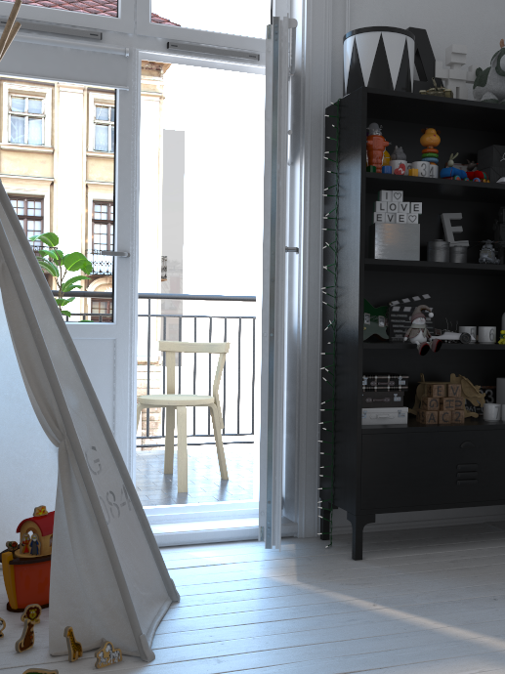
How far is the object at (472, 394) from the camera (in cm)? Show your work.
Opposite edges: (416, 390), (491, 395)
True size ≈ 29.8 cm
Size in the image = √((491 − 416)² + (395 − 390)²) = 75 px
Focal length ≈ 870 px
Depth = focal length × true size ÷ size in the image = 870 × 29.8 ÷ 75 = 345.7 cm
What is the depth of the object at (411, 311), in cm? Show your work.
Opposite edges: (403, 297), (403, 340)
True size ≈ 16.8 cm
Size in the image = 340 − 297 = 43 px
Depth = focal length × true size ÷ size in the image = 870 × 16.8 ÷ 43 = 339.9 cm
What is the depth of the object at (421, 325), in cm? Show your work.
Opposite edges: (419, 305), (435, 351)
True size ≈ 17.8 cm
Size in the image = √((435 − 419)² + (351 − 305)²) = 49 px
Depth = focal length × true size ÷ size in the image = 870 × 17.8 ÷ 49 = 316.0 cm
